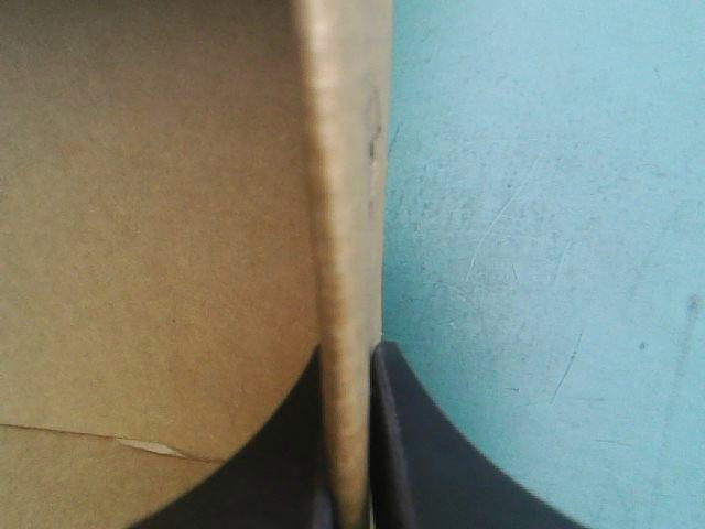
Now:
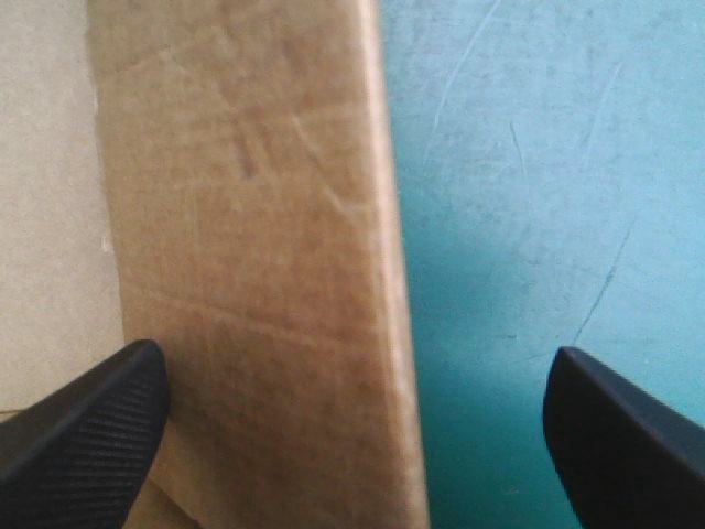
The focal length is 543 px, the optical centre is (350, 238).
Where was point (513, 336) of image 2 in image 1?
[516, 388]
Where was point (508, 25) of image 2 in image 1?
[511, 219]
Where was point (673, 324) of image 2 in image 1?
[614, 389]
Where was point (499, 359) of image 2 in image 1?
[508, 402]
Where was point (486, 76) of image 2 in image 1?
[499, 242]
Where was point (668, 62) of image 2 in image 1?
[596, 242]
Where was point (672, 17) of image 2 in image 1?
[597, 220]
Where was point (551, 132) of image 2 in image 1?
[535, 272]
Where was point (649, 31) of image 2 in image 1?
[585, 226]
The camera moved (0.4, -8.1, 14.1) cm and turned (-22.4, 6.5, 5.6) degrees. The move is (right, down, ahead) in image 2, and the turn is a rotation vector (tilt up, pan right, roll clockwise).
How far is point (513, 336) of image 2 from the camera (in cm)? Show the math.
Same point in image 1: (516, 388)
Lens distortion: small
Without the rotation = (516, 388) rotated by (22.4, -6.5, -5.6) degrees = (450, 158)
Shift in y = 158 - 336 = -178 px
Pixels from centre = 158 - 238 = -80 px
Depth = (focal length · move down - pixels from centre · move ahead) / shift = (543 · (-8.1) - (-80) · 14.1) / (-178) = (-4398.3 - (-1128)) / (-178) = -3270.3 / (-178) = 18.4 cm
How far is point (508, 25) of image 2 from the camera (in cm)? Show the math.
Same point in image 1: (511, 219)
Lens distortion: small
Without the rotation = (511, 219) rotated by (22.4, -6.5, -5.6) degrees = (444, -19)
Shift in x = 444 - 508 = -64 px
Pixels from centre = 444 - 350 = 94 px
Depth = (focal length · move right - pixels from centre · move ahead) / shift = (543 · 0.4 - 94 · 14.1) / (-64) = (217.2 - 1325.4) / (-64) = -1108.2 / (-64) = 17.3 cm
